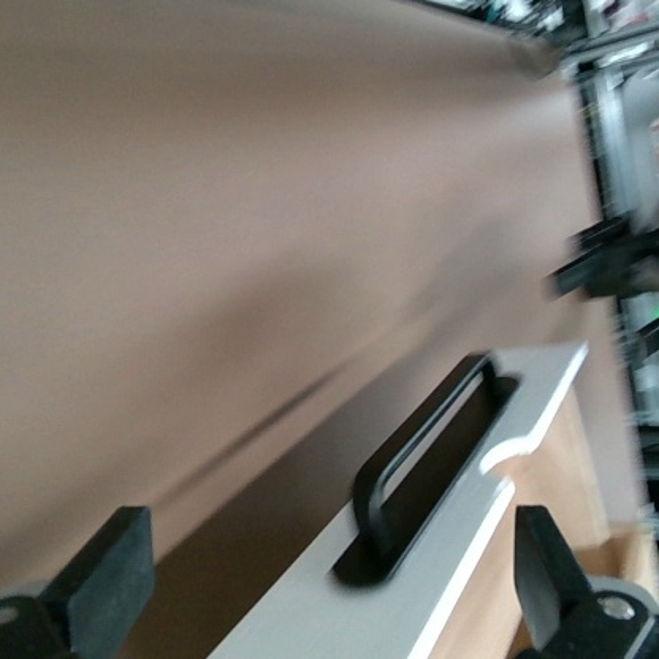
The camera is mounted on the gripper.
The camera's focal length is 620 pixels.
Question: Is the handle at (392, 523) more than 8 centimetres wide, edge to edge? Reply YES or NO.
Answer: NO

